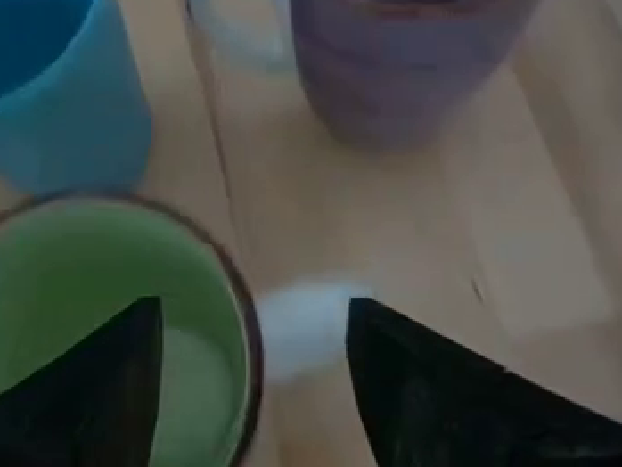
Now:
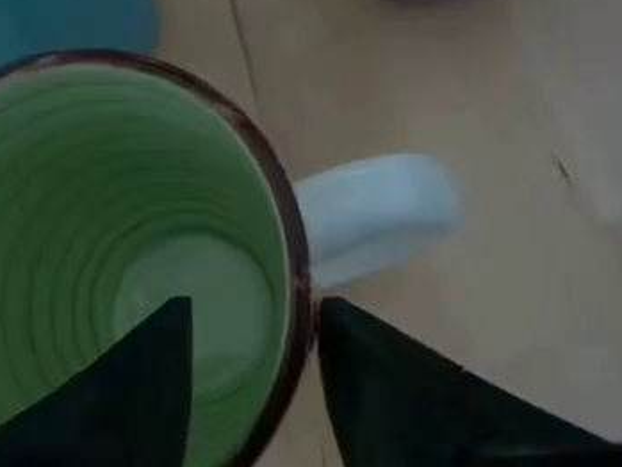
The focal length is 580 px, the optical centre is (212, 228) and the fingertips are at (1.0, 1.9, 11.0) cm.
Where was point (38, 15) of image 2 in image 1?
[63, 144]
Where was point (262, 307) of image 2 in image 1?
[225, 386]
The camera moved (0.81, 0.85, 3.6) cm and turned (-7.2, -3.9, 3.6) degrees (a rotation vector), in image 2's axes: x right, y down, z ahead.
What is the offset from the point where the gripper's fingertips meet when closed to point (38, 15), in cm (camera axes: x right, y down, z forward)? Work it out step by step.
Match in image 1: (63, 144)
Lens distortion: small
With the camera's turn undone = (63, 144) rotated by (7.2, 3.9, -3.6) degrees = (94, 78)
Disparity in y = 78 - 15 = 63 px
Pixels from centre = 78 - 228 = -150 px
Depth = (focal length * move down - pixels from centre * move ahead) / disparity = (580 * 0.85 - (-150) * 3.6) / 63 = (493 - (-540)) / 63 = 1033 / 63 = 16.4 cm
Right of the camera = (x - centre x) * depth / focal length = (38 - 212) * 16.4 / 580 = -4.9 cm
Down from the camera = (y - centre y) * depth / focal length = (15 - 228) * 16.4 / 580 = -6.0 cm
Offset = (right, down, depth) - fingertips = (-4.9, -6.0, 16.4) - (1.0, 1.9, 11.0) = (-5.9, -7.9, 5.4) cm
If I closed now, would that point be between the fingertips? no
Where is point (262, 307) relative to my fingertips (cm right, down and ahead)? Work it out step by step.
Match in image 1: (225, 386)
Lens distortion: small
With the camera's turn undone = (225, 386) rotated by (7.2, 3.9, -3.6) degrees = (271, 308)
Disparity in x = 271 - 262 = 9 px, too small to triangulate
Depth by eye ~ 16.3 cm
Right of the camera = (x - centre x) * depth / focal length = (262 - 212) * 16.3 / 580 = 1.4 cm
Down from the camera = (y - centre y) * depth / focal length = (307 - 228) * 16.3 / 580 = 2.2 cm
Offset = (right, down, depth) - fingertips = (1.4, 2.2, 16.3) - (1.0, 1.9, 11.0) = (0.4, 0.3, 5.3) cm
If I closed now, would that point be between the fingertips? no
